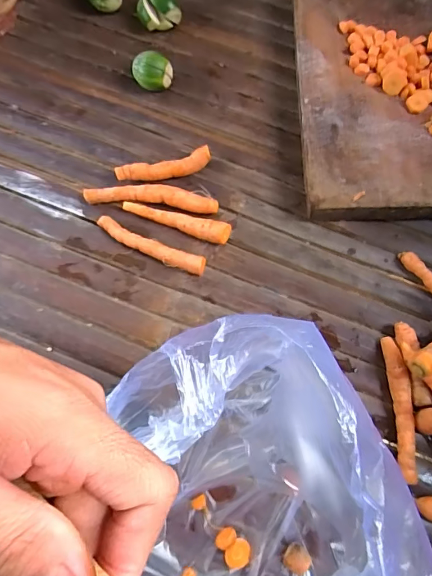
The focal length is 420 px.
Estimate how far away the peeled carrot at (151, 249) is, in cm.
38.5
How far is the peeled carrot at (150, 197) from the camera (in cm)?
40.4
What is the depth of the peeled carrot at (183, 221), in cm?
39.3
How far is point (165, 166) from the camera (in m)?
0.406
